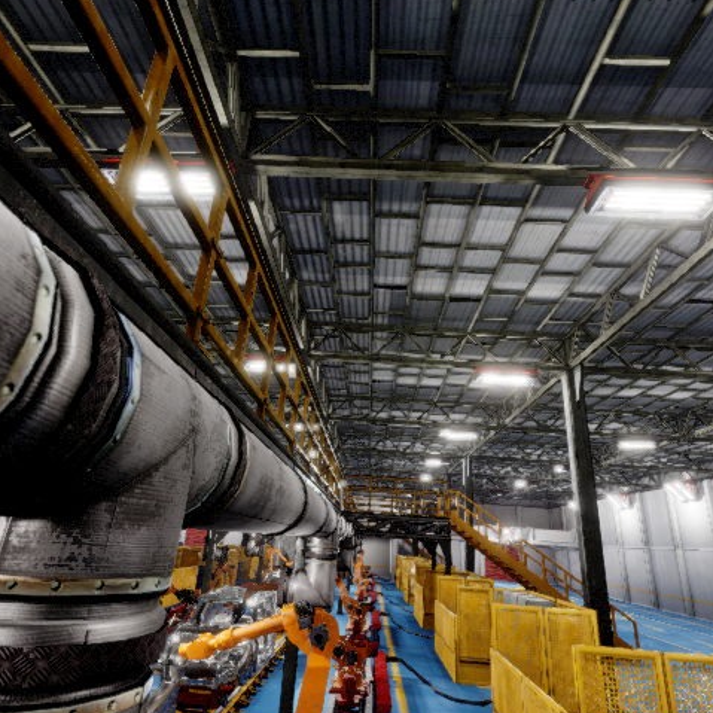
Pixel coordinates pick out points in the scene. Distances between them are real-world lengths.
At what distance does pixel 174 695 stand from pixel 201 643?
4.12 ft

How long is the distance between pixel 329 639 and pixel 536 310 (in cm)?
997

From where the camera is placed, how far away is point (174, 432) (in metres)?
1.19

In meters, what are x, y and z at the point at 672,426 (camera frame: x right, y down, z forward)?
(13.95, 3.06, 21.07)

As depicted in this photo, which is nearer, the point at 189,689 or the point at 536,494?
the point at 189,689

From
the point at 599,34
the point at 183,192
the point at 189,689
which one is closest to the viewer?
the point at 183,192

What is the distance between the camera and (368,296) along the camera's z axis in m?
12.4

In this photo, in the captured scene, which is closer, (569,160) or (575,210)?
(569,160)

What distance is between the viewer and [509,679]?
7.85m

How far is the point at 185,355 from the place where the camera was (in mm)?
2682

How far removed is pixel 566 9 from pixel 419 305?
7.81 meters

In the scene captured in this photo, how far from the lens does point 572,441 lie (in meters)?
12.7

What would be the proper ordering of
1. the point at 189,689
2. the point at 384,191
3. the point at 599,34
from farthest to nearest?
the point at 189,689, the point at 384,191, the point at 599,34

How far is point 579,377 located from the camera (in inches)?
505

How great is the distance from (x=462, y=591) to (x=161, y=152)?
44.3 ft

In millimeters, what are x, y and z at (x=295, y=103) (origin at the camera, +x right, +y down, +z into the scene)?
(-905, -3774, 7030)

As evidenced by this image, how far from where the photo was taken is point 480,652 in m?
12.5

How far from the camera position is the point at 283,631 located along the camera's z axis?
647 inches

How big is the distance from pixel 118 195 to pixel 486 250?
9229 millimetres

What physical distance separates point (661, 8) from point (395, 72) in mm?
3179

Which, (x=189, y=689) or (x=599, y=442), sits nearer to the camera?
(x=189, y=689)

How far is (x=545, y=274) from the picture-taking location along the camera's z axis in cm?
1084

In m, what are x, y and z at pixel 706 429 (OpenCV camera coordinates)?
(13.75, 2.84, 18.74)
